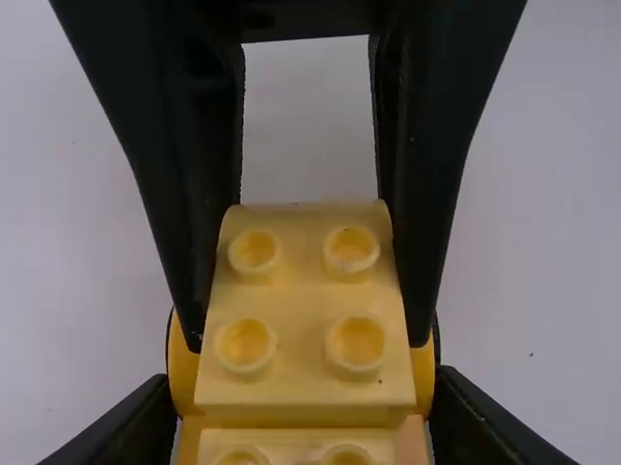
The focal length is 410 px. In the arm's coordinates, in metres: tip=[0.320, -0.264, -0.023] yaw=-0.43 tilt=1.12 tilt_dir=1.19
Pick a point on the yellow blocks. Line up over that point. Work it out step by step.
Yellow blocks: pixel (304, 351)
Going straight down, the gripper lands at: (299, 393)
Error right in the image ≈ 0.004 m
Error up in the image ≈ -0.004 m
Image right, in the arm's axes = (cos(yaw), sin(yaw)) = (cos(-0.43), sin(-0.43)) = (0.909, -0.417)
Image up, in the arm's axes = (-sin(yaw), cos(yaw)) = (0.417, 0.909)
Move = error right × image right + error up × image up = 0.004 × (0.909, -0.417) + (-0.004) × (0.417, 0.909) = (0.002, -0.005) m
New position = tip + move = (0.320, -0.264) + (0.002, -0.005) = (0.322, -0.269) m
Length of the move = √(0.002² + (-0.005)²) = 0.005 m
Lined up before moving (within 0.02 m)? 0.005 < 0.02, so yes
